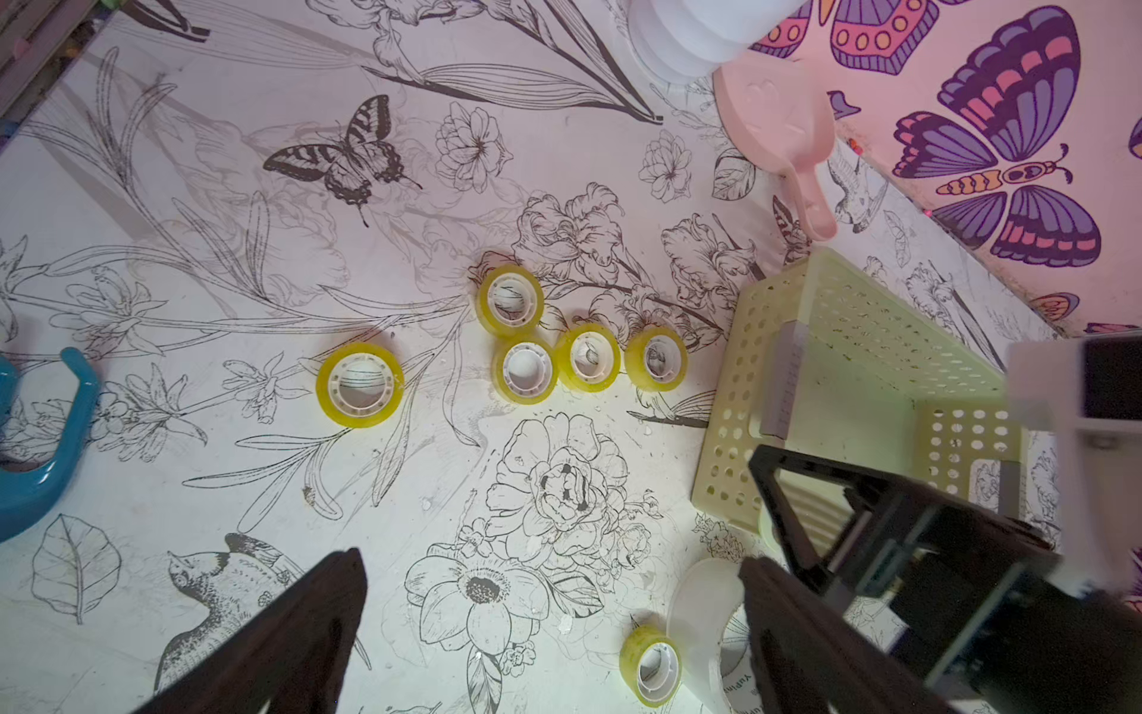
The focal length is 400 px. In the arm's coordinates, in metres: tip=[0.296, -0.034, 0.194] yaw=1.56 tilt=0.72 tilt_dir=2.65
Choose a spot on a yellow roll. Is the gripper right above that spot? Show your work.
Yellow roll: pixel (652, 665)
Spot straight below the gripper: (448, 476)
Error right in the picture ~ 0.152 m
Error up in the picture ~ -0.135 m
Picture right, in the arm's axes = (cos(yaw), sin(yaw)) = (cos(1.56), sin(1.56)) = (0.011, 1.000)
Picture up, in the arm's axes = (-sin(yaw), cos(yaw)) = (-1.000, 0.011)
Move = error right * picture right + error up * picture up = 0.152 * (0.011, 1.000) + (-0.135) * (-1.000, 0.011) = (0.137, 0.151) m
Goal = tip + move = (0.296, -0.034) + (0.137, 0.151) = (0.433, 0.117) m
Length of the move = sqrt(0.137**2 + 0.151**2) = 0.204 m
Lined up (within 0.02 m)? 0.204 >= 0.02, so no
